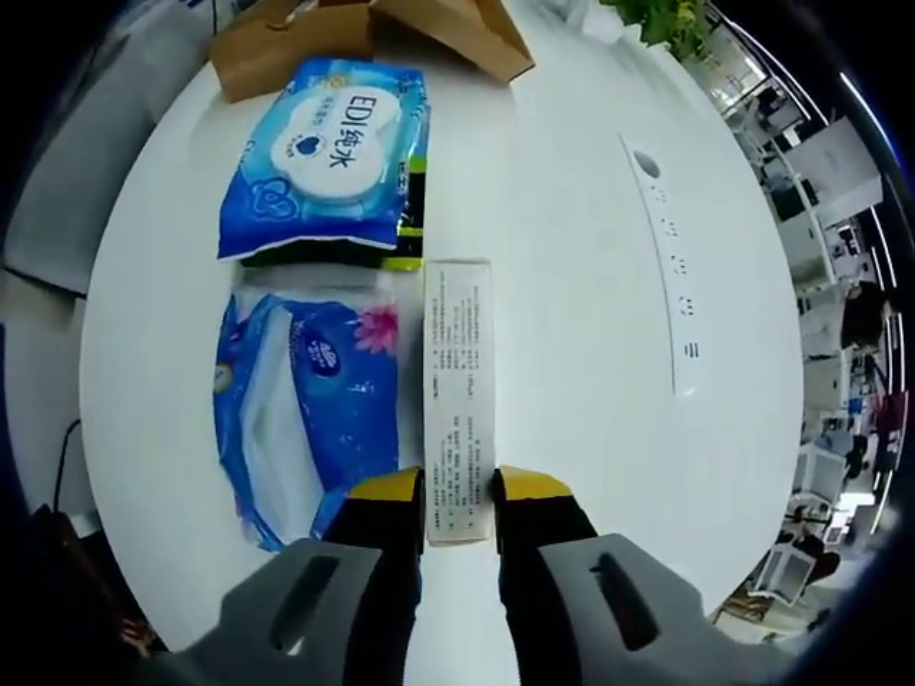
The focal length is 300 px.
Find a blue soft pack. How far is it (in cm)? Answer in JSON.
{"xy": [322, 172], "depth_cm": 13.5}
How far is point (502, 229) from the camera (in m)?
0.198
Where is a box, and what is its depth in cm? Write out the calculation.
Pixel: (459, 370)
Edge pixels: (423, 403), (493, 402)
Span in pixels = √((493 − 423)² + (403 − 402)²) = 70 px
Real span ≈ 2.7 cm
Depth = focal length × real span ÷ span in pixels = 300 × 2.7 ÷ 70 = 11.6 cm
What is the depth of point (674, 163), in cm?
27.3
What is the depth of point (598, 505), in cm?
18.2
